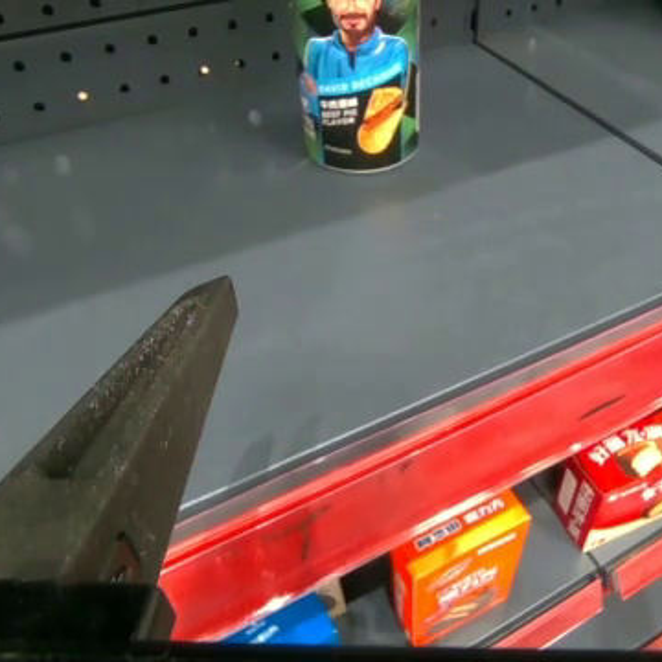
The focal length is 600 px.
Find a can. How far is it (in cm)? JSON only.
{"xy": [355, 34], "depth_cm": 29.7}
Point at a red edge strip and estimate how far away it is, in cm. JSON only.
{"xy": [572, 613], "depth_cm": 55.6}
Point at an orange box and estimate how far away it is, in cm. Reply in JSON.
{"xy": [453, 567], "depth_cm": 41.6}
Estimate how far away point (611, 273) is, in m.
0.284
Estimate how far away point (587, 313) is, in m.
0.265
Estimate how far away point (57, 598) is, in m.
0.065
